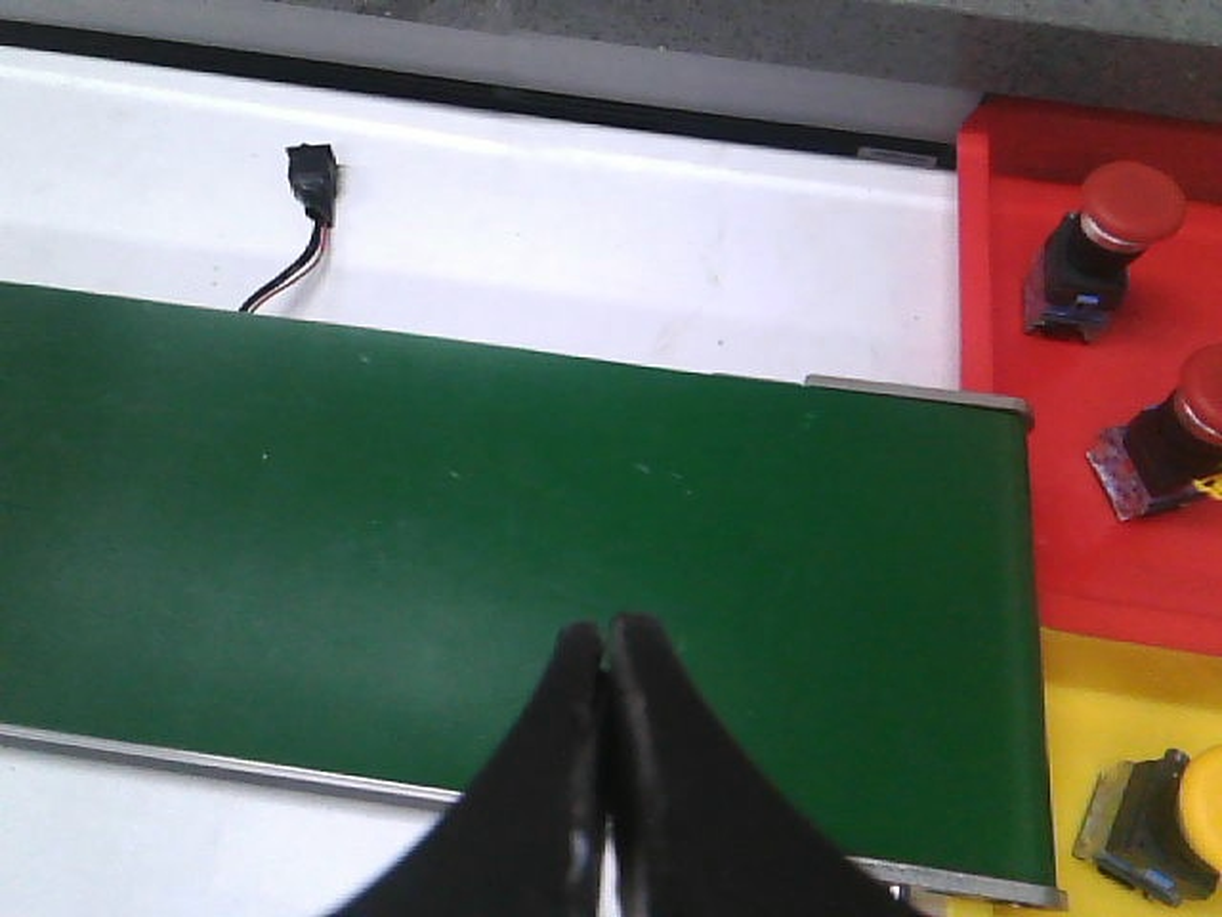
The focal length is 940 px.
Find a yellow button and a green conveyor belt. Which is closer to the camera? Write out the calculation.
Yellow button: at (1203, 778), depth ≈ 26.4 cm
Green conveyor belt: at (298, 543), depth ≈ 29.9 cm
Depths: 26.4 < 29.9
Answer: yellow button
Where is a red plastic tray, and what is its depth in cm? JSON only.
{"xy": [1138, 581], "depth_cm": 36.5}
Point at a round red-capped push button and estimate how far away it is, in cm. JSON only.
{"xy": [1135, 201], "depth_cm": 35.4}
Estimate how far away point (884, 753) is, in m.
0.28
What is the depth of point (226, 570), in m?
0.29
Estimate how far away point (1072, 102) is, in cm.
40.8
